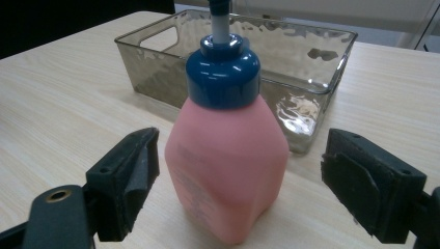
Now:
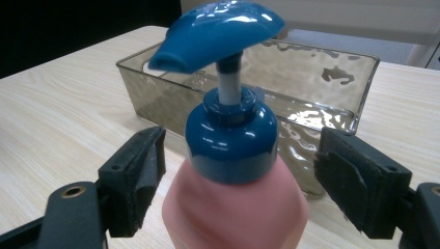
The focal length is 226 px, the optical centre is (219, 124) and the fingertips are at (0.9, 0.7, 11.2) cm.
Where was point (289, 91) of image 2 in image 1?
[277, 69]
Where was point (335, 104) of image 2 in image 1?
[319, 79]
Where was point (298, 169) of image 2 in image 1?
[284, 129]
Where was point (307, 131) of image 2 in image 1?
[290, 91]
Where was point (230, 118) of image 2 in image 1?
[222, 54]
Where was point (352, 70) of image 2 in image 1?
[334, 46]
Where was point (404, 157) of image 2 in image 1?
[378, 122]
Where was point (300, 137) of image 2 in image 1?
[284, 99]
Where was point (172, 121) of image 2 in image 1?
[170, 95]
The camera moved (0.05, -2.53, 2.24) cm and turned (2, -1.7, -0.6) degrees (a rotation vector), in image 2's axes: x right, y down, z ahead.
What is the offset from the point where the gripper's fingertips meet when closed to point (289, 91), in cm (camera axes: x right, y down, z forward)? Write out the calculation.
In image 1: (277, 69)
Lens distortion: small, but there's too little parallax to triangulate reliably
Depth ≈ 32.9 cm
Right of the camera = (x - centre x) · depth / focal length = (289 - 219) · 32.9 / 226 = 10.2 cm
Down from the camera = (y - centre y) · depth / focal length = (91 - 124) · 32.9 / 226 = -4.8 cm
From the fingertips = (right, down, depth) - fingertips = (10.2, -4.8, 32.9) - (0.9, 0.7, 11.2) = (9.3, -5.5, 21.7) cm
Between the fingers? no
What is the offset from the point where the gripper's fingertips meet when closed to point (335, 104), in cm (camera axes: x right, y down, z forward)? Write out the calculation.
In image 1: (319, 79)
Lens distortion: small
With the camera's turn undone = (319, 79) rotated by (-2, 1.7, 0.6) degrees = (327, 88)
Parallax in y = 88 - 104 = -16 px
Pixels from centre = 88 - 124 = -36 px
Depth = (focal length · move down - pixels from centre · move ahead) / parallax = (226 · (-2.53) - (-36) · 2.24) / (-16) = (-571.78 - (-80.64)) / (-16) = -491.14 / (-16) = 30.7 cm
Right of the camera = (x - centre x) · depth / focal length = (335 - 219) · 30.7 / 226 = 15.8 cm
Down from the camera = (y - centre y) · depth / focal length = (104 - 124) · 30.7 / 226 = -2.7 cm
From the fingertips = (right, down, depth) - fingertips = (15.8, -2.7, 30.7) - (0.9, 0.7, 11.2) = (14.9, -3.4, 19.5) cm
Between the fingers? no
